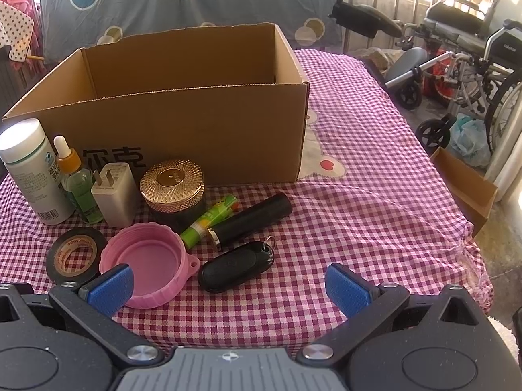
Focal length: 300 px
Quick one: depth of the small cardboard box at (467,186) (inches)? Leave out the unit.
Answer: 33
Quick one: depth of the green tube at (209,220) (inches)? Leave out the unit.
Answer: 10
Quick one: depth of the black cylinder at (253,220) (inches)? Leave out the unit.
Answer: 10
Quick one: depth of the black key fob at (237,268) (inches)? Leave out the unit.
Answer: 9
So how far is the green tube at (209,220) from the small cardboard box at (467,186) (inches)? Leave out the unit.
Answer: 41
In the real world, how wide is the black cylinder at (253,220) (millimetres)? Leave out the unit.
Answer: 21
